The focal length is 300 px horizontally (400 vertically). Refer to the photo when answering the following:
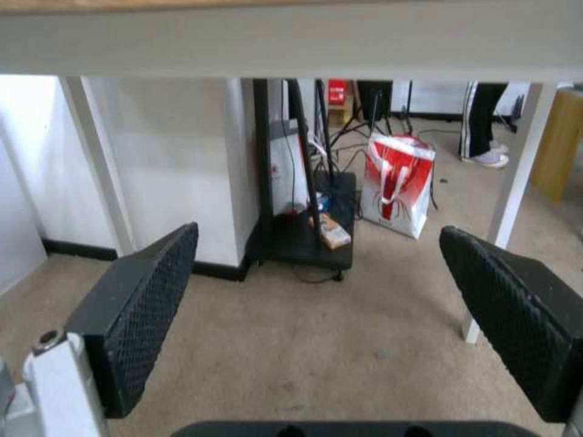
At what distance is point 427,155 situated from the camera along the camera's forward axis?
1.20 metres

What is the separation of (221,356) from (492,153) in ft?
6.28

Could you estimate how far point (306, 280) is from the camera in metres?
1.14

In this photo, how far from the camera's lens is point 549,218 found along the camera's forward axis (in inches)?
55.87

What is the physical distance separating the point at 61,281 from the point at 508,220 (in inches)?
61.17

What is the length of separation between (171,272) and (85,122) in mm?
1055

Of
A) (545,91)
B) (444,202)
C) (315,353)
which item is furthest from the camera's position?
(444,202)

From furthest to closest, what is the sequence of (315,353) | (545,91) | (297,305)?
1. (297,305)
2. (315,353)
3. (545,91)

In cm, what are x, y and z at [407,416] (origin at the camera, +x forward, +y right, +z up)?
(74.4, 29.2, -37.1)

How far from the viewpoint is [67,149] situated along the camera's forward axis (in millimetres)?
1100

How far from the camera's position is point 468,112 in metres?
1.84

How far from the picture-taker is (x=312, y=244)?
117.5 cm

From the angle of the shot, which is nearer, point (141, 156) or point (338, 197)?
point (141, 156)

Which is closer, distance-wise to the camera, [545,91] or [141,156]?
[545,91]

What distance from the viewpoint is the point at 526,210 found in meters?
1.48

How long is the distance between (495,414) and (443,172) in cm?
132.5

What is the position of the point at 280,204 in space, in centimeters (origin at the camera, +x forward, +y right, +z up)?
(122.2, -4.8, 4.7)

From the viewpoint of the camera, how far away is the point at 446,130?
2.45 metres

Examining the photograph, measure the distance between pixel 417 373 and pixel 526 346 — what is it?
87.1cm

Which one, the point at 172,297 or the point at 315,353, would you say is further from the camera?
the point at 315,353

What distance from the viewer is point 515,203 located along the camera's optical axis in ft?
2.35

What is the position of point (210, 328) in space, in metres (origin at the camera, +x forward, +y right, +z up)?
(0.980, -0.270, -0.270)

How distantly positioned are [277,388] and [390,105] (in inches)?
98.18
